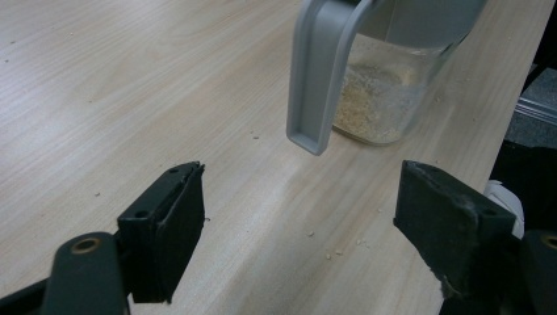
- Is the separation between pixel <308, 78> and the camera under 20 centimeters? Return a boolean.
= true
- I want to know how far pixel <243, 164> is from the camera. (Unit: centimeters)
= 16.8
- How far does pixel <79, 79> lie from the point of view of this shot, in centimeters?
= 21.6
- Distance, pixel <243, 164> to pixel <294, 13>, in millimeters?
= 173
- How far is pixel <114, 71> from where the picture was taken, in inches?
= 8.7
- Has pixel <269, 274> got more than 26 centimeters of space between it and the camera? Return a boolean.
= false
